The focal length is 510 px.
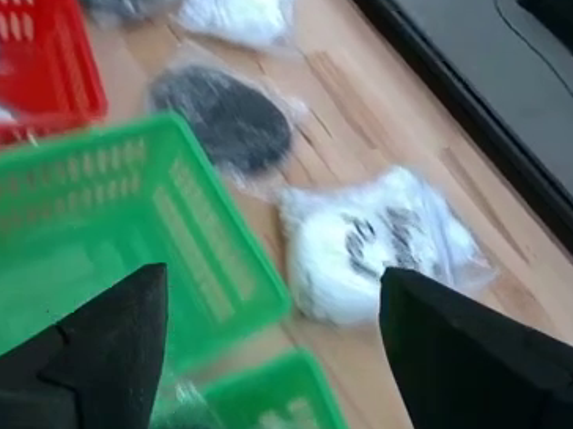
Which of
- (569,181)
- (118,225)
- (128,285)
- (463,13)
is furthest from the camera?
(463,13)

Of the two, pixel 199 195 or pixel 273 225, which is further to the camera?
pixel 273 225

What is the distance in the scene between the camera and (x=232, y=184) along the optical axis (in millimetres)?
312

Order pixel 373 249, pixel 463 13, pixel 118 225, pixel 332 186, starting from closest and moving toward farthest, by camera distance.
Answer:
pixel 118 225 < pixel 373 249 < pixel 332 186 < pixel 463 13

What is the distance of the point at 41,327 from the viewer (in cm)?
22.7

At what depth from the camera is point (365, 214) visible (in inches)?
11.91

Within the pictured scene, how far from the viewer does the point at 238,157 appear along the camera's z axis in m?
0.31

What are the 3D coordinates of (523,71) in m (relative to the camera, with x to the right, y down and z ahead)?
(1.008, -0.618, 2.298)

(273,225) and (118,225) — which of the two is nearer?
(118,225)

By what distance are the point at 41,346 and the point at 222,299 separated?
0.615 feet

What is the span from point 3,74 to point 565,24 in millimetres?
2822

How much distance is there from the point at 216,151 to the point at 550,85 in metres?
2.40

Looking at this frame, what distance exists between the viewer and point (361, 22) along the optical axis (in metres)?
0.45

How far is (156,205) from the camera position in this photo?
0.27 metres

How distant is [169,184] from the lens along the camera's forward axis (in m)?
0.26

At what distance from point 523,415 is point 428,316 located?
0.076 ft

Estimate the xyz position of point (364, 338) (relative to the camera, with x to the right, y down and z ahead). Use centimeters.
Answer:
(4.3, 7.1, 30.1)

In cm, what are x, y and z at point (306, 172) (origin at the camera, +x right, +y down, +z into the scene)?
(1.2, -2.8, 34.3)

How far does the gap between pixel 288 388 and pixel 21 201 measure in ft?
0.48

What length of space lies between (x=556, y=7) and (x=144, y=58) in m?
2.75

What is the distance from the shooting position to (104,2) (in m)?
0.32

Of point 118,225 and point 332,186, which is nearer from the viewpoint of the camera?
point 118,225

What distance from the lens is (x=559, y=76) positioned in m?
2.40
